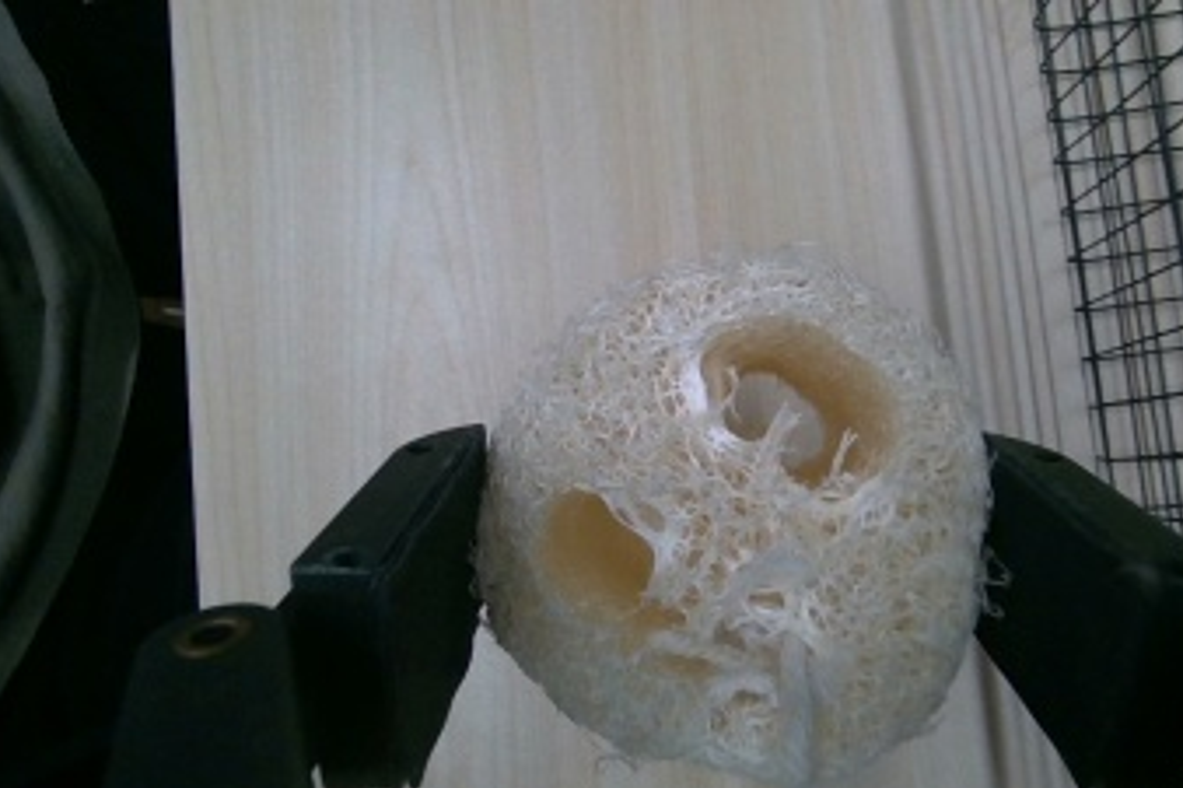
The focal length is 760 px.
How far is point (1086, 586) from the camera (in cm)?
7.2
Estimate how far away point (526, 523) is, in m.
0.085
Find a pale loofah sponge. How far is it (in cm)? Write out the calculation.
Position in the image: (736, 509)
Endpoints: (705, 761), (767, 257)
Size in the image = √((767 − 705)² + (761 − 257)²) = 508 px
Physical size ≈ 5.5 cm
Distance = focal length × physical size ÷ size in the image = 760 × 5.5 ÷ 508 = 8.2 cm
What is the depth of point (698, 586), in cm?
7.9
